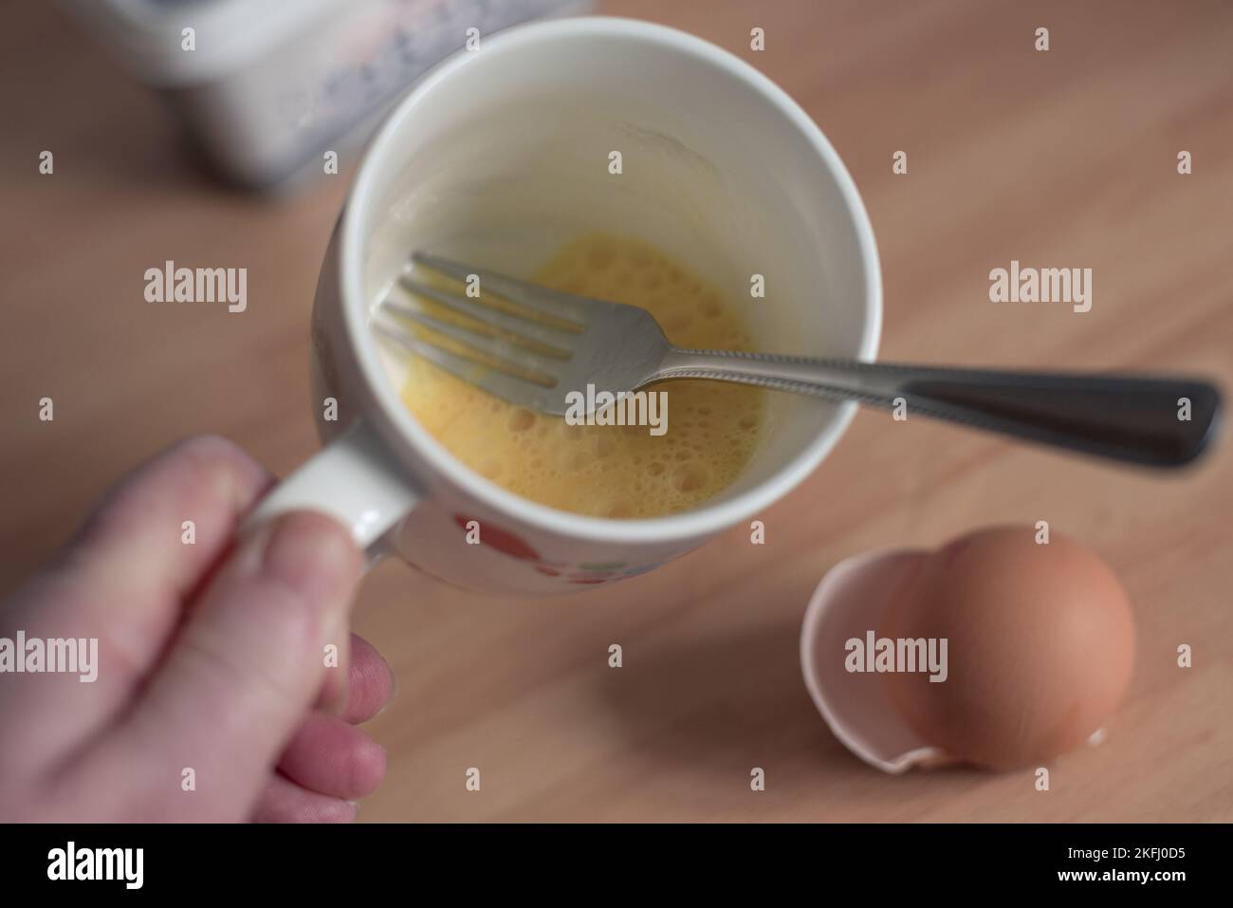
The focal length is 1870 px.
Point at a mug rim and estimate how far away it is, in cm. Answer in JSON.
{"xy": [489, 490], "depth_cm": 30.6}
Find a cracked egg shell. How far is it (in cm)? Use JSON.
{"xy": [993, 660], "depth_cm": 39.5}
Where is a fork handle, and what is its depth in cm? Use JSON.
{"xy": [995, 398], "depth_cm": 30.3}
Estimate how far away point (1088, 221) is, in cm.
48.7
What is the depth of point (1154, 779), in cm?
43.9
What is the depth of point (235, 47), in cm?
39.7
